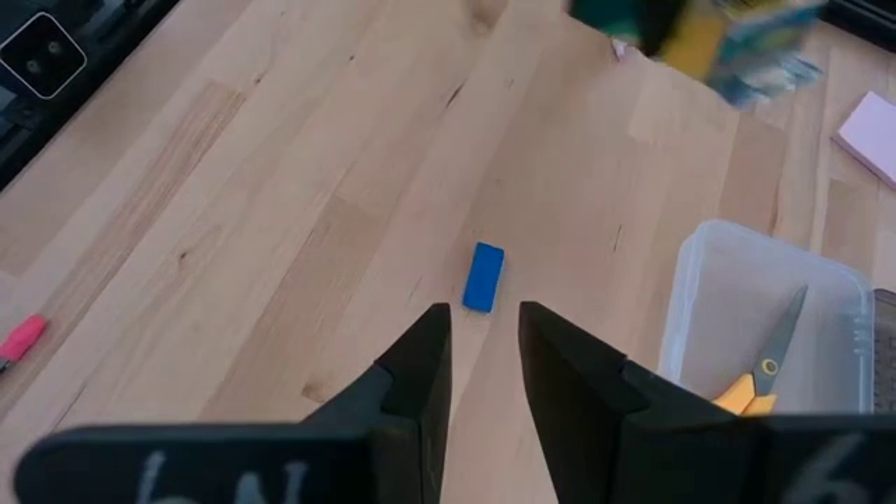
Q: what's the real distance the blue block seen at [483, 276] to the case seen at [700, 301]
A: Roughly 168 millimeters.
Q: I'm about to grab the case seen at [700, 301]. How wide is it?
A: Somewhere near 142 millimeters.
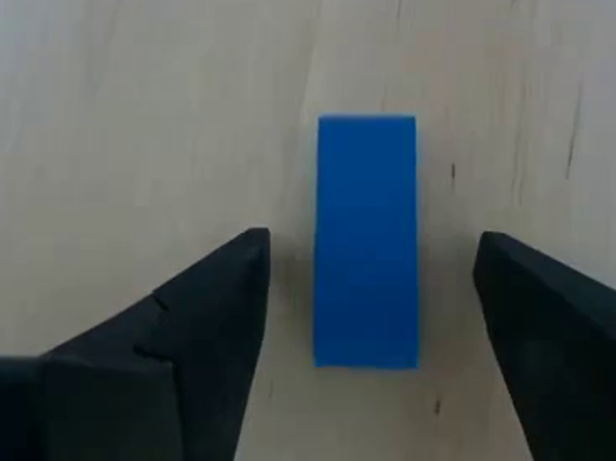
Q: I'm about to grab the small blue block seen at [368, 242]. How wide is it?
A: Somewhere near 20 millimeters.
